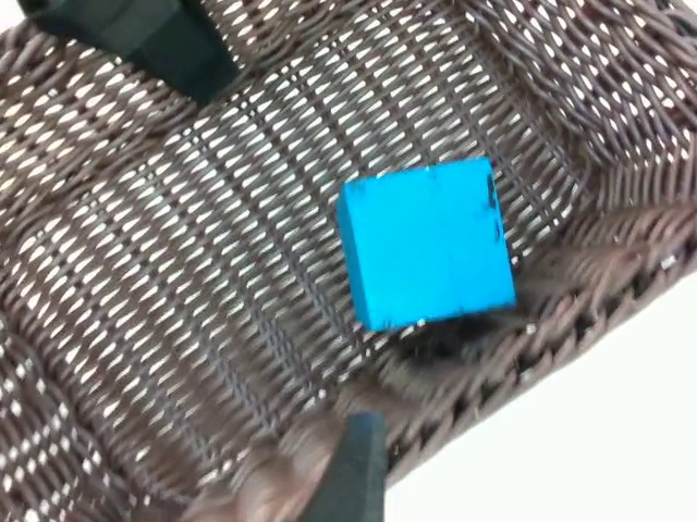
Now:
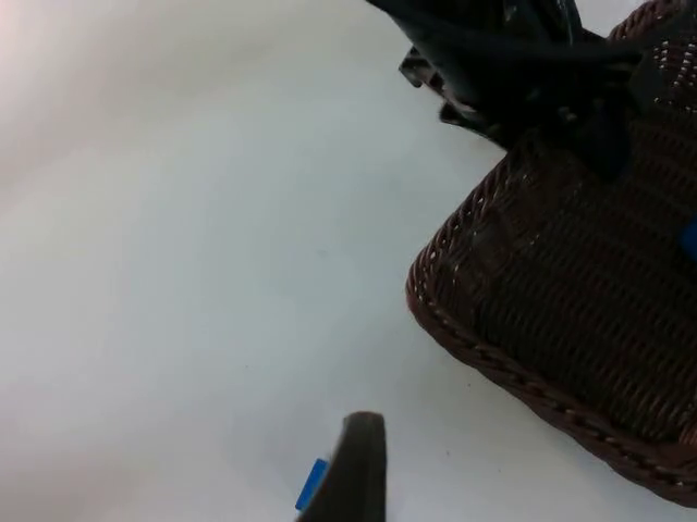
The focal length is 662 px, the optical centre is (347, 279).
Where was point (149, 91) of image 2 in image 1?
out of view
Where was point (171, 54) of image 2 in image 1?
out of view
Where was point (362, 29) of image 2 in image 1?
out of view
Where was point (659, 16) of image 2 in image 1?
out of view
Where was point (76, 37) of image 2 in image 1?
out of view
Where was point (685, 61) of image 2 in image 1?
out of view
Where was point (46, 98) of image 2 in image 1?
out of view
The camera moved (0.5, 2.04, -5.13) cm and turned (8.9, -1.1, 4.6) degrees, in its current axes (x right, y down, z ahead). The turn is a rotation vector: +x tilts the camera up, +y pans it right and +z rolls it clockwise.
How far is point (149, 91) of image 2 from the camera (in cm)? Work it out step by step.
Match in image 1: out of view, so can't triangulate
Estimated depth ~ 51.6 cm
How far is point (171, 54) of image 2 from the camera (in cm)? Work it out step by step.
Match in image 1: out of view, so can't triangulate
Estimated depth ~ 53.1 cm
